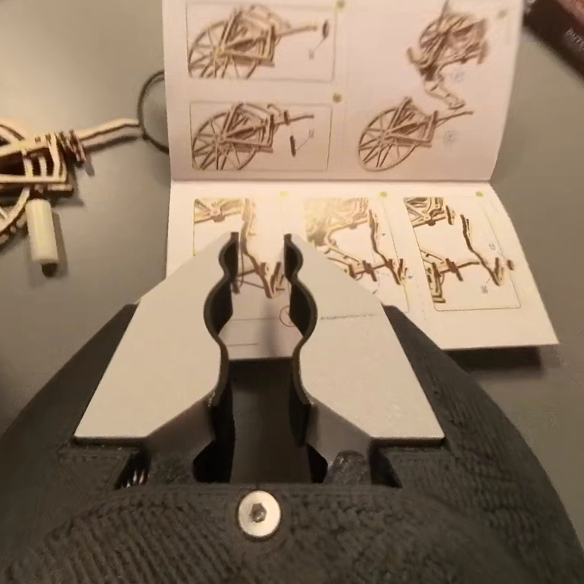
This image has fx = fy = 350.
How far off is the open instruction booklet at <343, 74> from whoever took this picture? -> 159 millimeters
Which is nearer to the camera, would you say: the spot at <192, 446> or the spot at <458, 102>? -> the spot at <192, 446>
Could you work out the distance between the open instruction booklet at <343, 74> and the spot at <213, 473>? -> 177 millimeters
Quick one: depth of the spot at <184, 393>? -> 72 millimeters
